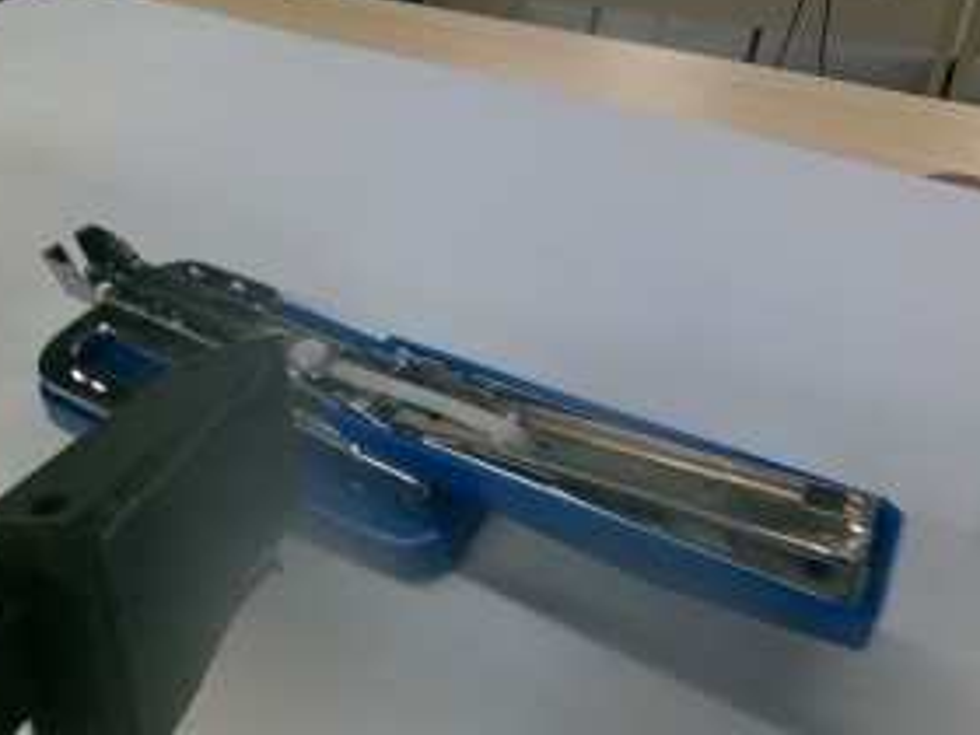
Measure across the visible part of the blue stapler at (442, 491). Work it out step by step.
True size ≈ 4.8 cm
Opposite edges: (413, 578), (485, 370)
Size in pixels = √((485 - 413)² + (578 - 370)²) = 220 px
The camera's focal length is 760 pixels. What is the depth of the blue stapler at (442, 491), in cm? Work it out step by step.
Depth = focal length × true size / size in pixels = 760 × 4.8 / 220 = 16.6 cm
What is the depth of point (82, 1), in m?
0.45
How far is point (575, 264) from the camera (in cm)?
24.1
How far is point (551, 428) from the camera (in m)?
0.15
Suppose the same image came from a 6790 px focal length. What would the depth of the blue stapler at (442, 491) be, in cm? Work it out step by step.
Depth = focal length × true size / size in pixels = 6790 × 4.8 / 220 = 148.1 cm
